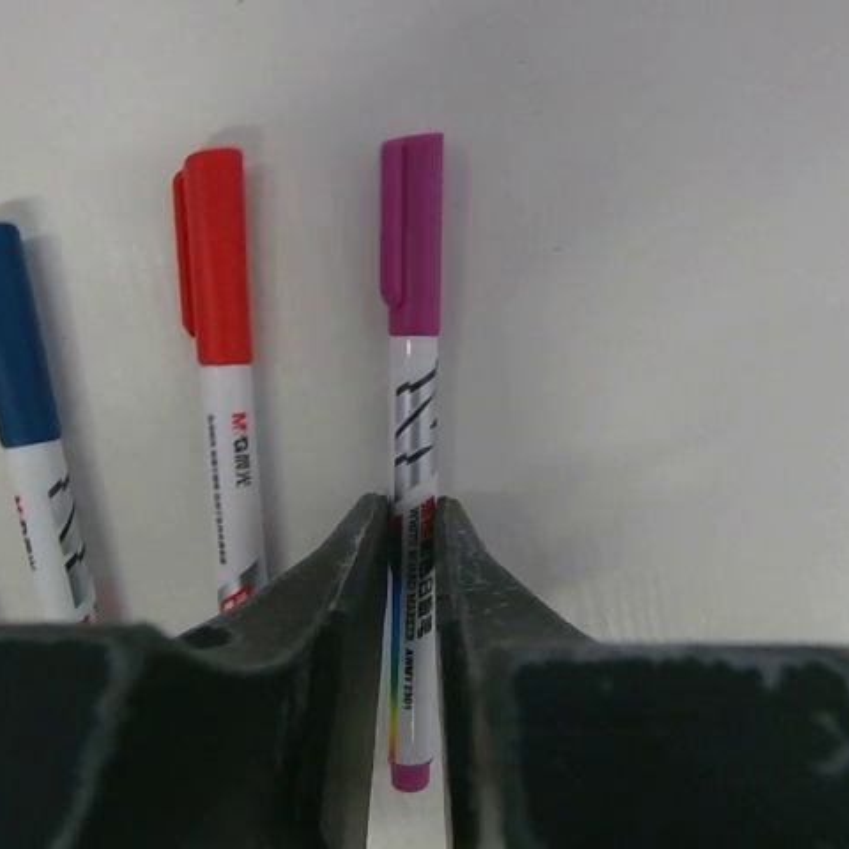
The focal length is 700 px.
real length of the magenta cap at (414, 158):
3.8 centimetres
the magenta cap at (414, 158) span across:
1.2 centimetres
distance camera to the magenta cap at (414, 158):
13.4 centimetres
